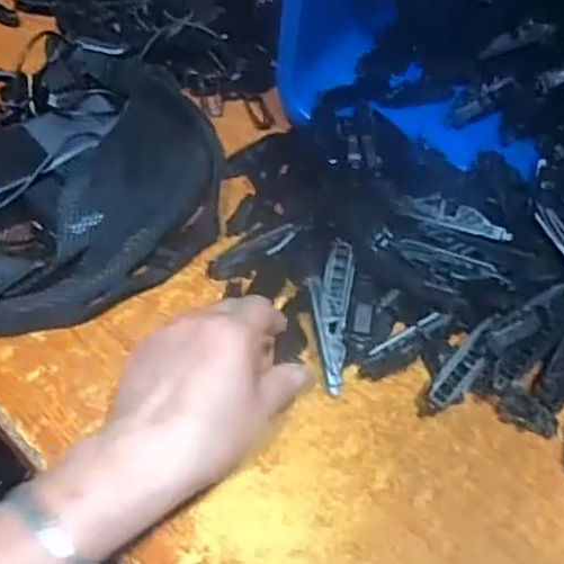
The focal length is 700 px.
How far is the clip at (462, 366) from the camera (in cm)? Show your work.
Edges: (494, 319), (421, 411)
True span ~ 7.5 cm
Span in pixels = sqrt((494 - 421)**2 + (411 - 319)**2) = 117 px
Depth = focal length * true span / span in pixels = 700 * 7.5 / 117 = 44.9 cm
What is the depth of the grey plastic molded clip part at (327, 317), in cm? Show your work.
Edges: (344, 241), (329, 394)
True span ~ 10.3 cm
Span in pixels = sqrt((344 - 329)**2 + (394 - 241)**2) = 154 px
Depth = focal length * true span / span in pixels = 700 * 10.3 / 154 = 46.8 cm
